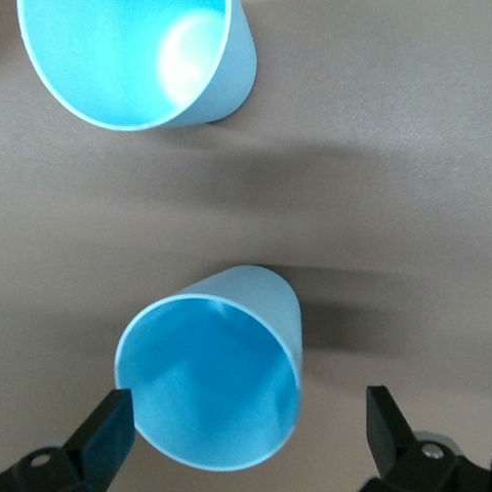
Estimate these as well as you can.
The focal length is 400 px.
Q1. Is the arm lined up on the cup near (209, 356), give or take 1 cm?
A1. No

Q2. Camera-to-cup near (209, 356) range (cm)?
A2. Roughly 21.5 cm

